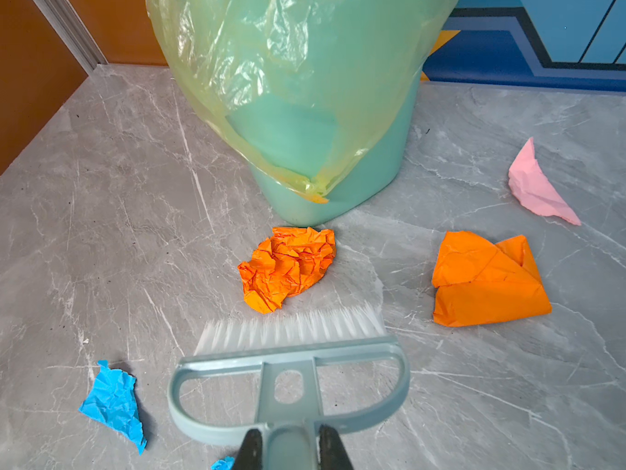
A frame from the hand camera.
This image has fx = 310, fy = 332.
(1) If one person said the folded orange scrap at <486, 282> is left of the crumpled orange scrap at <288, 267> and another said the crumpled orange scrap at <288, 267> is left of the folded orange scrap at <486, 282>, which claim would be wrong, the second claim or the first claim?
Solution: The first claim.
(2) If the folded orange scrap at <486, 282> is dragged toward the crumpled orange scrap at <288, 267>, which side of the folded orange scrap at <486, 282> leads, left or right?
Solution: Left.
